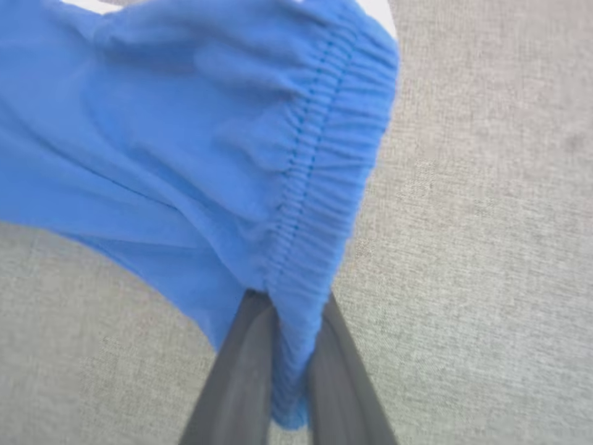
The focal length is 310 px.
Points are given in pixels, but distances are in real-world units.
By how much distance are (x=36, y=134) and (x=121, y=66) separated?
54 mm

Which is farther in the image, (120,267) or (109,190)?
(120,267)

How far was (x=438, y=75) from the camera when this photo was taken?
0.566ft

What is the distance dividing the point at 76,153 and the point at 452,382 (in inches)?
7.75

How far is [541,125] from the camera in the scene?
0.534 ft

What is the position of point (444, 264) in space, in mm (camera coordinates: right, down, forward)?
(69, 20, 146)

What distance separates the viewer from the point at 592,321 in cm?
13.9

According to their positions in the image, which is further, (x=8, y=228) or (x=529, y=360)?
(x=8, y=228)

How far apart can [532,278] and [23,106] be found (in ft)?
0.850

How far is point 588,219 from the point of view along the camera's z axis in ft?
0.490

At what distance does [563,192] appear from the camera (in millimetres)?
153

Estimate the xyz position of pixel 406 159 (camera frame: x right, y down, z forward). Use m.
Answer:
(0.056, -0.032, 0.159)

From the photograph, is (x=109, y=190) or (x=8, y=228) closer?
(x=109, y=190)

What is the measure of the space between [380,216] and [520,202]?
0.067 m

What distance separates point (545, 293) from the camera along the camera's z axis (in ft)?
0.465

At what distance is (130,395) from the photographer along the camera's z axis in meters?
0.141

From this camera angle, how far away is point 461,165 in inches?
6.20

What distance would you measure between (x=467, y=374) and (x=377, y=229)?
74 millimetres

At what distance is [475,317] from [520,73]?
13.6 centimetres

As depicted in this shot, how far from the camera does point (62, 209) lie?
0.448 feet

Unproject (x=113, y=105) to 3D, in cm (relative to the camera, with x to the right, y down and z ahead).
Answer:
(-8.4, -5.4, 13.4)
